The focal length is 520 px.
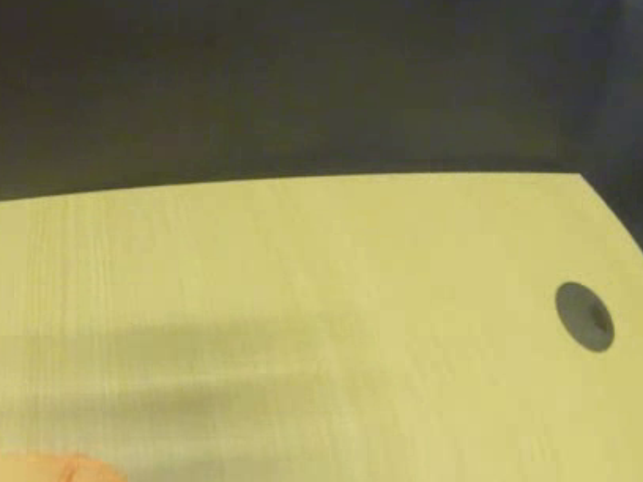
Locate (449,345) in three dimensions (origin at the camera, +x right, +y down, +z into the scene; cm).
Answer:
(7.8, 6.1, 28.0)

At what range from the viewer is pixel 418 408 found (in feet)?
0.797

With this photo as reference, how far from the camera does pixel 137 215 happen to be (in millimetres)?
298

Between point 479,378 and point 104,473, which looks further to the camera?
point 479,378

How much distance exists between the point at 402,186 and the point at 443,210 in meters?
0.038

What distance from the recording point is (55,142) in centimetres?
27.1

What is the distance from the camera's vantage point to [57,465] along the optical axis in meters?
0.162

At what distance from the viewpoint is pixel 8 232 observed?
261mm

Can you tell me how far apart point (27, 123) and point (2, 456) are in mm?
213

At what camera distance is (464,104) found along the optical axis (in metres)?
0.379

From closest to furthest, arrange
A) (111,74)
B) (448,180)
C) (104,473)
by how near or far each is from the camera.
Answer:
1. (104,473)
2. (111,74)
3. (448,180)

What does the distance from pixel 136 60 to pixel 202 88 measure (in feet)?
0.149

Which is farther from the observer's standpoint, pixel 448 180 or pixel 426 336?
pixel 448 180

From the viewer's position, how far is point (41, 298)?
0.755 ft

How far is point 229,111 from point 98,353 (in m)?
0.186

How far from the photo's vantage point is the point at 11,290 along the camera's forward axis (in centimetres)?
22.9

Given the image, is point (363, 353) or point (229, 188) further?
point (229, 188)

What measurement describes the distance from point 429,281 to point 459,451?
0.120 meters

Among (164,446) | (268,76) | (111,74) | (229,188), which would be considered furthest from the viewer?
(229,188)

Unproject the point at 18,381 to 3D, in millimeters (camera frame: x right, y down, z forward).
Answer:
(-133, 75, 190)

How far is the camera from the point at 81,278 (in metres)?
0.248

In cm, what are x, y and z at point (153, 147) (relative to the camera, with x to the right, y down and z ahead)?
(-10.3, -6.8, 30.5)

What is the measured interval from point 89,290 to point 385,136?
24.6 centimetres
